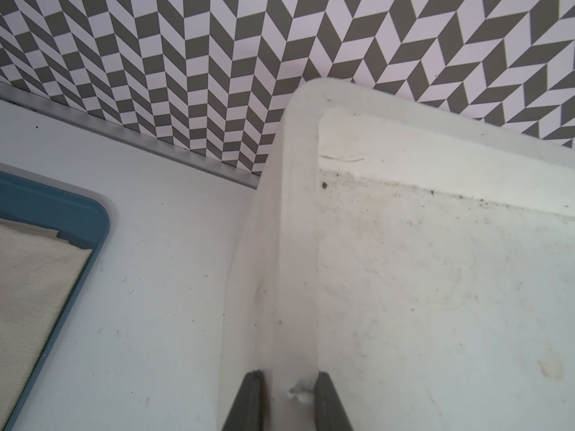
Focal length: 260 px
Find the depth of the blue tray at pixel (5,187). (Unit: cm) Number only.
29.7
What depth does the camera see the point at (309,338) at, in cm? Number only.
8.5
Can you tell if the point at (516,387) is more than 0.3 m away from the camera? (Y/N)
N.
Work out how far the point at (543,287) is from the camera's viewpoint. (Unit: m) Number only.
0.166
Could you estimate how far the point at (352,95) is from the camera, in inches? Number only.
4.8
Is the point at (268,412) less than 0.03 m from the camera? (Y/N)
N.
